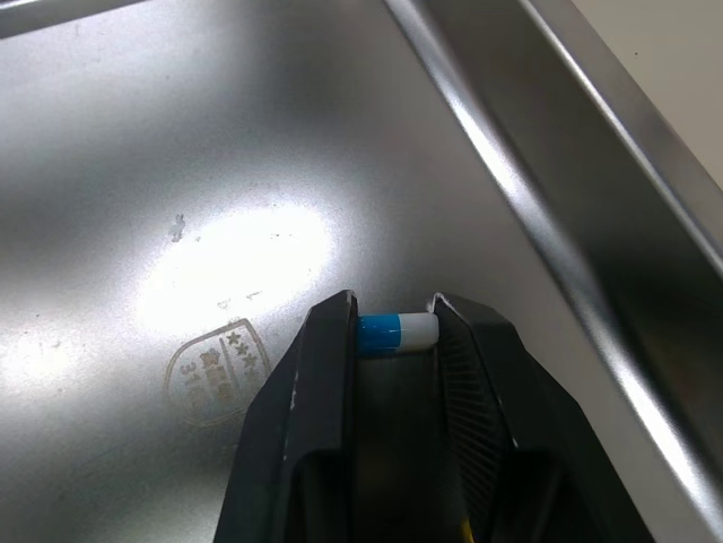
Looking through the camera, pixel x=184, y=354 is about 0.103 m away.
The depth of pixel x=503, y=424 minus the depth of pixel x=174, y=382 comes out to -0.040 m.
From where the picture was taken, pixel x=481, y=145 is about 0.127 m away.
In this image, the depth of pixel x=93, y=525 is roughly 0.091 m.
